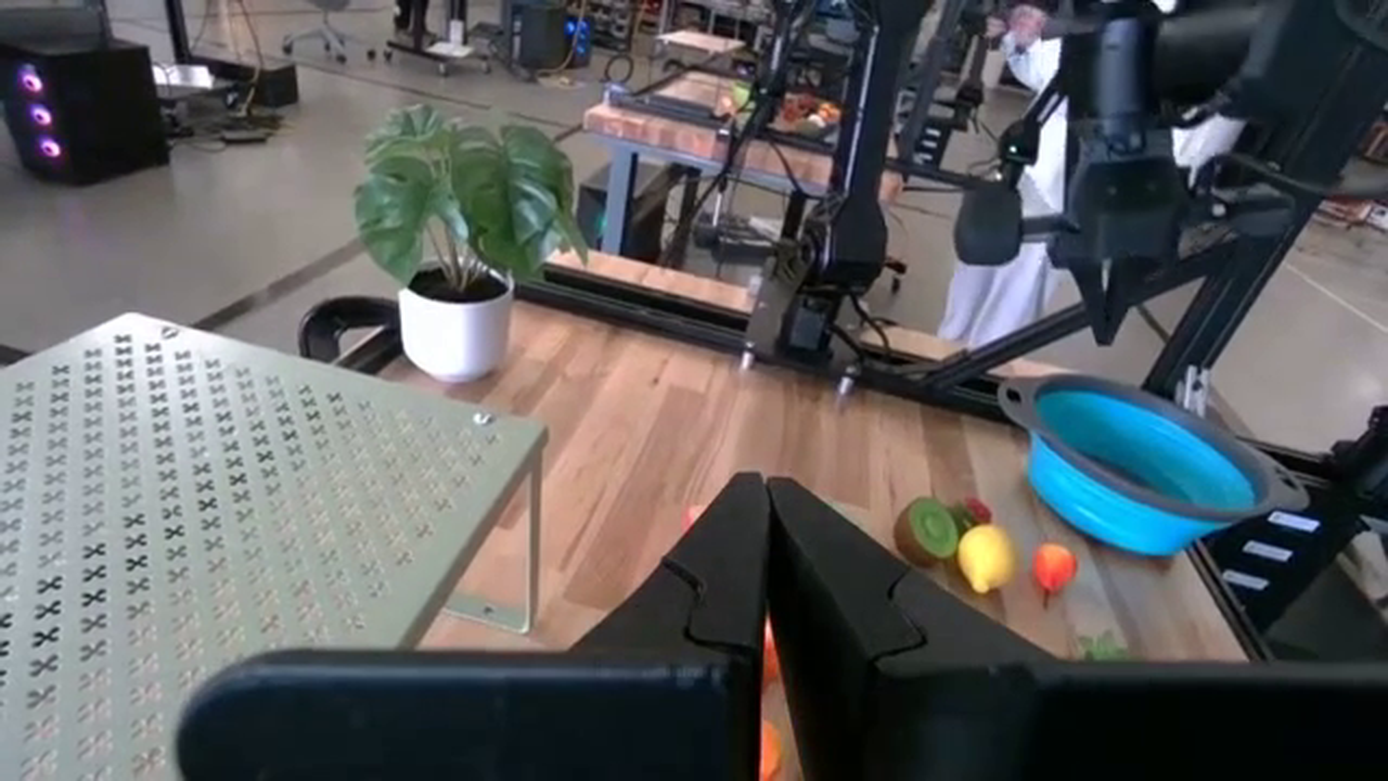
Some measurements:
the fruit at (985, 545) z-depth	0.516 m
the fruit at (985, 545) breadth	0.042 m
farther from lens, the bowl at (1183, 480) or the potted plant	The bowl
